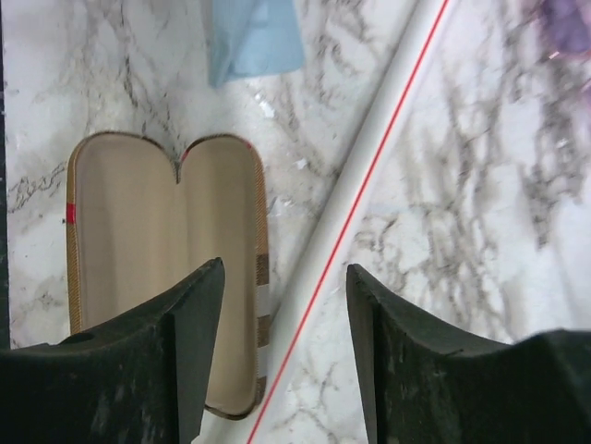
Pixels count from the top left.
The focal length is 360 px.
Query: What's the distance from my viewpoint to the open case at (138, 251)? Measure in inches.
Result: 8.7 in
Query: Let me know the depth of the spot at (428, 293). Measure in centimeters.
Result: 27.0 cm
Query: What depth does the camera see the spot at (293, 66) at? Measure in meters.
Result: 0.244 m
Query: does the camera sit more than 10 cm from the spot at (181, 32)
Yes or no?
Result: Yes
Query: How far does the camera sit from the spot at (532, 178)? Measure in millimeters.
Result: 291 mm
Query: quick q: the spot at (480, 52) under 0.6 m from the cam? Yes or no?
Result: Yes
